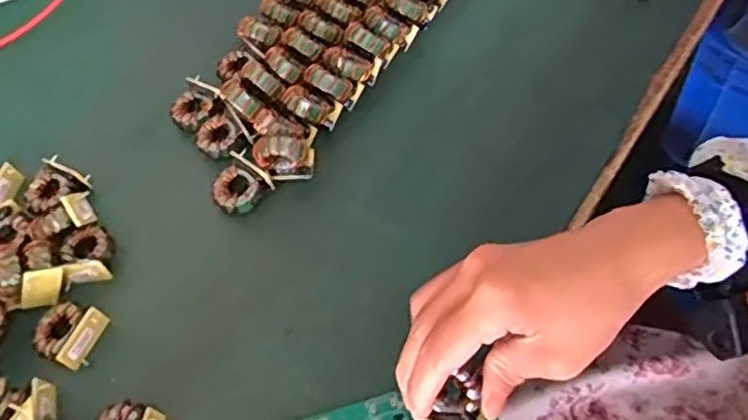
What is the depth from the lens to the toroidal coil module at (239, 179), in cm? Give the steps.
Edges: (257, 166), (222, 210)
Actual size parallel to the image plane ≈ 4.0 cm
Size in pixels = sqrt((257 - 222)^2 + (210 - 166)^2) = 56 px
Focal length ≈ 660 px
Distance = focal length * actual size / size in pixels = 660 * 4.0 / 56 = 47.1 cm
